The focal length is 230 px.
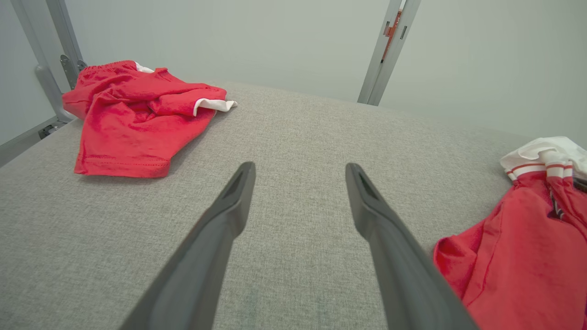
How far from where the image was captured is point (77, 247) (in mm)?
163

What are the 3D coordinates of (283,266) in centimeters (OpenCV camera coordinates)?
(-0.7, 8.6, 17.4)

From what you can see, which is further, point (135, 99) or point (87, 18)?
point (87, 18)

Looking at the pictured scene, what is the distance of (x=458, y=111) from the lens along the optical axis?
752 millimetres

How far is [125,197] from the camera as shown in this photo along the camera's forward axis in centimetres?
19.9

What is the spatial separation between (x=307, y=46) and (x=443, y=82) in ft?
1.472

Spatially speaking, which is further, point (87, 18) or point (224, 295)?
point (87, 18)

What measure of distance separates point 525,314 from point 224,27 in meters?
0.818

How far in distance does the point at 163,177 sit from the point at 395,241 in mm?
222

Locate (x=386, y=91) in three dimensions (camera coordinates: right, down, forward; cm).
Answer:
(30.9, -22.0, 73.6)

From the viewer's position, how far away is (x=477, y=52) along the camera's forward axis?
2.111 feet

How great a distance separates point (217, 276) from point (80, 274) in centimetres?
15.9

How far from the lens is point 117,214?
0.186 metres

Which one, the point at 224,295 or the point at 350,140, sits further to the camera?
the point at 350,140

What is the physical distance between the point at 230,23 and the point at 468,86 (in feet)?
2.541

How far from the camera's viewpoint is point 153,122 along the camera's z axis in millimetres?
245

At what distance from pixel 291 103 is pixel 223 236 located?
34.3cm

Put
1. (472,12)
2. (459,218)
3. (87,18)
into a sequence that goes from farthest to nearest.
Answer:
(87,18), (472,12), (459,218)

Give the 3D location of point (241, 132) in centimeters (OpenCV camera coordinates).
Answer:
(-6.8, -3.4, 29.5)

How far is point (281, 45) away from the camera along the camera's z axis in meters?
0.683

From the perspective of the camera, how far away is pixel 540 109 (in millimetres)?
721

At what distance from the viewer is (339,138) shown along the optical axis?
31.6cm

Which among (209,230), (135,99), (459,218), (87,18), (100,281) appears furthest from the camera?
(87,18)
